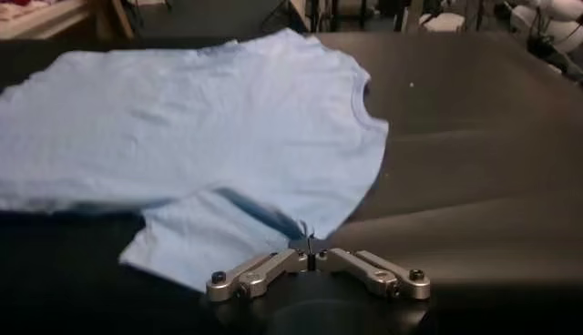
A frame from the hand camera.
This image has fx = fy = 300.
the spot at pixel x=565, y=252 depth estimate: 25.7 cm
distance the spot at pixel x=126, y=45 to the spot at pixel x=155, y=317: 62.8 cm
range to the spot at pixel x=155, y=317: 23.0 cm
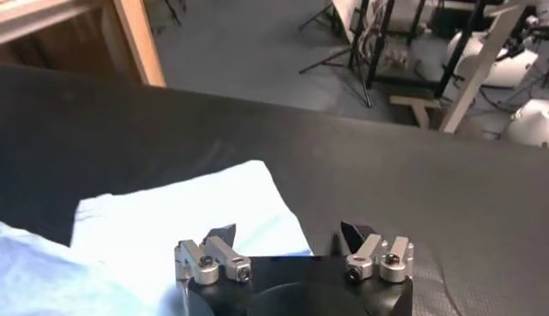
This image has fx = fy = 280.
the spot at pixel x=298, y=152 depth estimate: 29.2 cm
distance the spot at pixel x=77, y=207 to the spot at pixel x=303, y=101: 176.4 cm
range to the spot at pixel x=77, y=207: 23.6 cm
